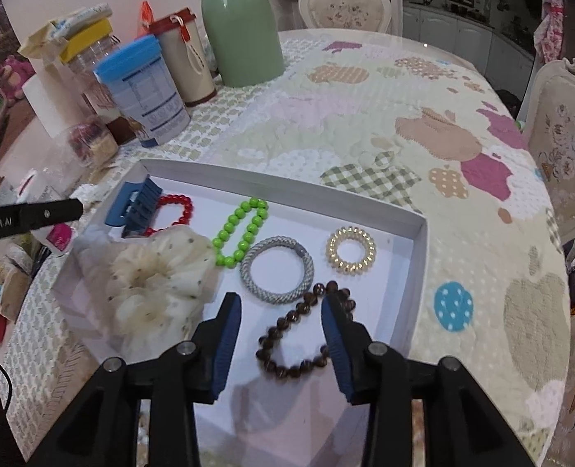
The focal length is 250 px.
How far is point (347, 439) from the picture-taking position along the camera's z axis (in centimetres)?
12.6

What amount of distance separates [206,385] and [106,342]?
202mm

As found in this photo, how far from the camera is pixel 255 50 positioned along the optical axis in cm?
36.0

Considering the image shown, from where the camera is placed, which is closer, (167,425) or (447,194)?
(167,425)

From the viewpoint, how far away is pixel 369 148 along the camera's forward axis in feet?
0.89

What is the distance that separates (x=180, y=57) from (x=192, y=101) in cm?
9.8

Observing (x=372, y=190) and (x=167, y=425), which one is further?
(x=372, y=190)

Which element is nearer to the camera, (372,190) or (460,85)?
(372,190)

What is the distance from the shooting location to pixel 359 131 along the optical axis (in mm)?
290

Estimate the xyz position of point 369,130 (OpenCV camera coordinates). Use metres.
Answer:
(0.104, -0.130, 0.288)

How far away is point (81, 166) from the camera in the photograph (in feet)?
1.03

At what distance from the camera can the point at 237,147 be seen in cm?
30.5

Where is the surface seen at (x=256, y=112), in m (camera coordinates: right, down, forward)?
(-0.045, -0.183, 0.347)

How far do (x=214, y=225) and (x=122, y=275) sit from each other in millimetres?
101

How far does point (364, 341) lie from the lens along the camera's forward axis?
8.3 cm

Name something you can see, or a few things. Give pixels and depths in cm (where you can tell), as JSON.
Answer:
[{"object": "white tray", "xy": [421, 237], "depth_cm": 17.9}, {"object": "dark brown bead bracelet", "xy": [301, 337]}]

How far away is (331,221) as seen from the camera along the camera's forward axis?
0.22 m

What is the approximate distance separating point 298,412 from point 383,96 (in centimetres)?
41.3
